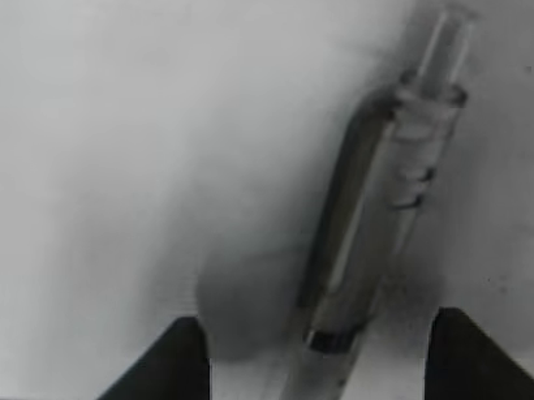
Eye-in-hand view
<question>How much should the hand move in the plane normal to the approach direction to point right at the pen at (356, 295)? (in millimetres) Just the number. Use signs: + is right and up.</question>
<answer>(+7, +13)</answer>
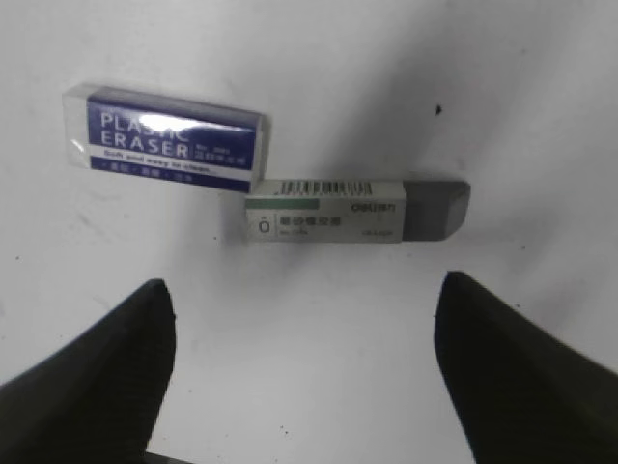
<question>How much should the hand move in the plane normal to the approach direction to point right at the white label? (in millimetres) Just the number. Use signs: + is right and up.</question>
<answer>(+16, +16)</answer>
